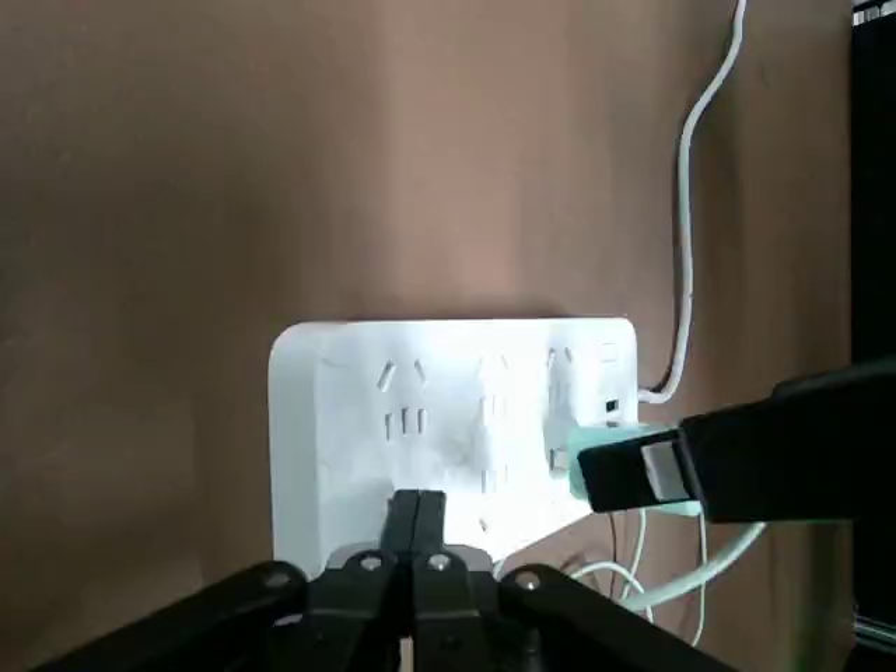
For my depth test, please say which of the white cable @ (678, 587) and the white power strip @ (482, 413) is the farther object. The white cable.
